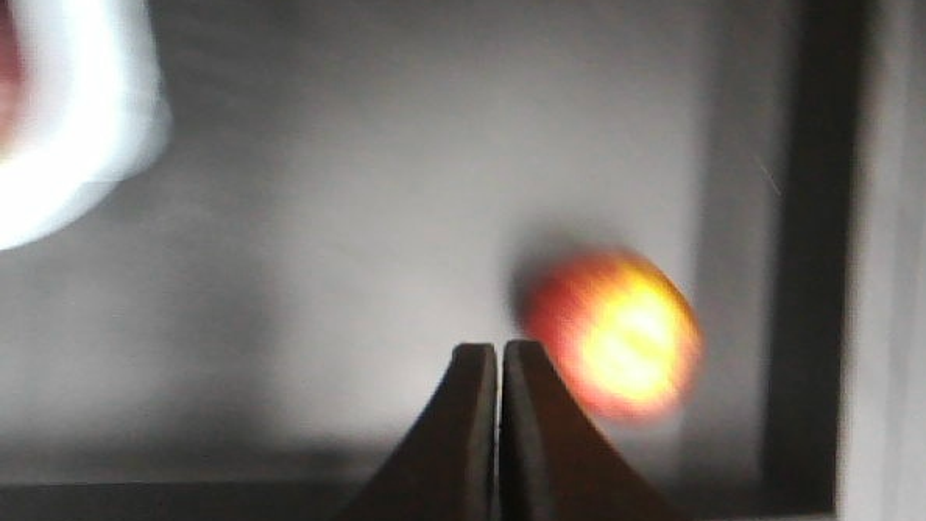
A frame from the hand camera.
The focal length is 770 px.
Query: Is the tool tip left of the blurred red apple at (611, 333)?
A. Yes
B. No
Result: A. Yes
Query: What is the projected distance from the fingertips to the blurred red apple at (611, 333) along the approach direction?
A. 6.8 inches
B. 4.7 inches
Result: A. 6.8 inches
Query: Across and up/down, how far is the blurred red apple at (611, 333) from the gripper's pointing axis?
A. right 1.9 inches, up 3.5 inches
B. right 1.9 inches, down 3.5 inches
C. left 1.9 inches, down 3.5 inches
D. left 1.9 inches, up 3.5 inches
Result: B. right 1.9 inches, down 3.5 inches
